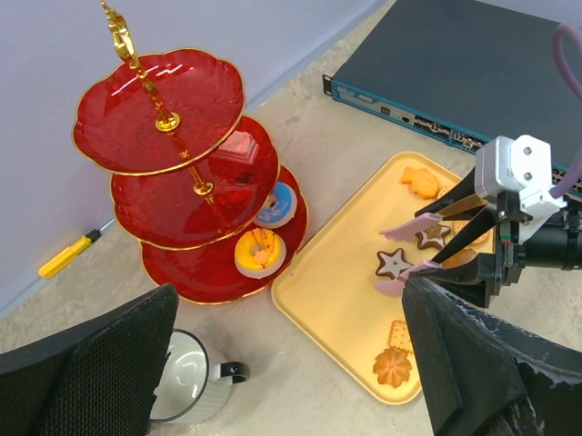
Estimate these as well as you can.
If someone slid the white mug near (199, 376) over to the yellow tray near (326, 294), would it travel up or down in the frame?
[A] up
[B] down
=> A
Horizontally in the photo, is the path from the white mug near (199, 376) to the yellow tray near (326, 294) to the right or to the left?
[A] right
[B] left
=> A
